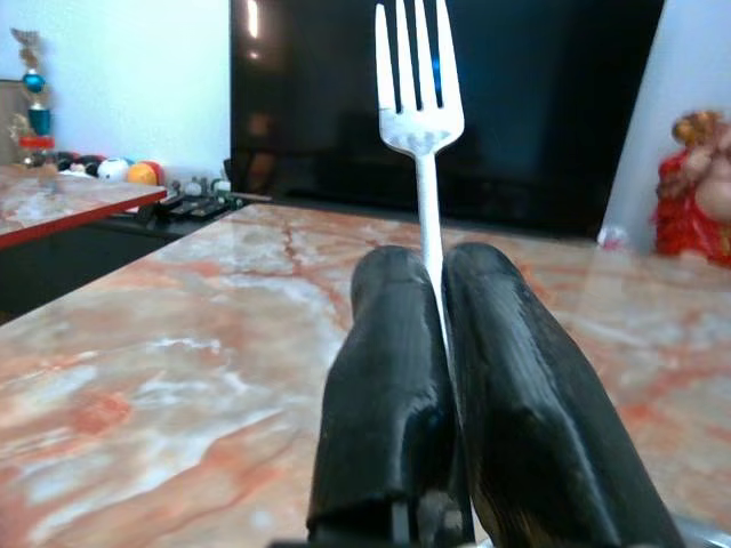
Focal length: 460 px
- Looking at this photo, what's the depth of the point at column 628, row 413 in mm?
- 365 millimetres
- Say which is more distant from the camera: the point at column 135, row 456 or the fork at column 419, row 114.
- the point at column 135, row 456
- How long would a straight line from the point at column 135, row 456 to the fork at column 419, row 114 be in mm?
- 268 millimetres
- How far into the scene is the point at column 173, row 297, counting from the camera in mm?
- 488 millimetres
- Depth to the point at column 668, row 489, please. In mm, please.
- 292 millimetres
